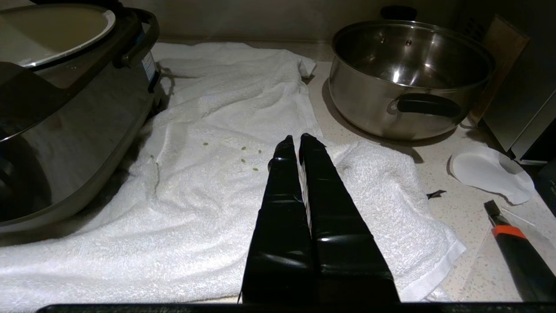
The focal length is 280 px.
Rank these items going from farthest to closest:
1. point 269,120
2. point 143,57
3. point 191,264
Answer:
point 269,120, point 143,57, point 191,264

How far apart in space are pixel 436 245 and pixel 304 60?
44.3 cm

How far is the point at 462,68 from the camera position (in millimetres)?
487

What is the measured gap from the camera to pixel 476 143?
468 millimetres

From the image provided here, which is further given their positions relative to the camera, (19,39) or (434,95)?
(19,39)

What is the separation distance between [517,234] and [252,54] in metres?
0.55

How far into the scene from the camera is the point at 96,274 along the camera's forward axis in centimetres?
30.1

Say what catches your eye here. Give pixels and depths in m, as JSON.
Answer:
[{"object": "towel", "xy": [226, 174], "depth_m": 0.394}]

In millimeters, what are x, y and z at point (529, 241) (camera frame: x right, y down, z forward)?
(313, 104, 348)

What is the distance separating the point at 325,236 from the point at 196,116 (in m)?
0.44

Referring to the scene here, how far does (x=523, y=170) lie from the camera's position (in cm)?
41.6

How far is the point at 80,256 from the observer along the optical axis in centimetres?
31.1

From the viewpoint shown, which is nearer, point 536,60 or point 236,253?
point 236,253

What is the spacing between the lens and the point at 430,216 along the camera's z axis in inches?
12.44

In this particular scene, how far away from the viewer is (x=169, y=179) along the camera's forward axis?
0.38m

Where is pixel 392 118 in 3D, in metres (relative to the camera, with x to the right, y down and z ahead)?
(0.169, -0.059, 0.417)

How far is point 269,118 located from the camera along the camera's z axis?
0.49 m

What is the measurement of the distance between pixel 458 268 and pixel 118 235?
39.7 cm
